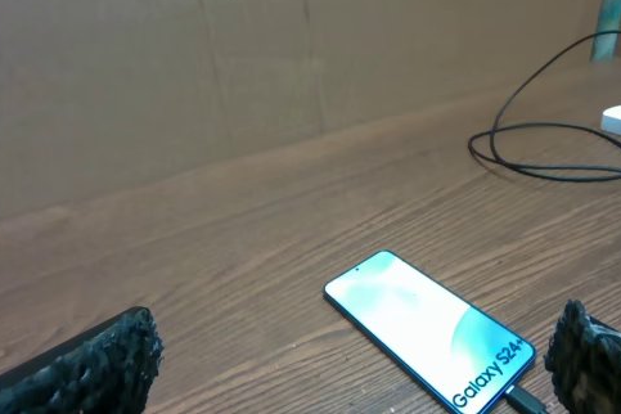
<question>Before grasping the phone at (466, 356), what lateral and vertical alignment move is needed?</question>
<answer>right: 70 mm and down: 155 mm</answer>
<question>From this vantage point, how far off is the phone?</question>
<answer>approximately 279 mm</answer>
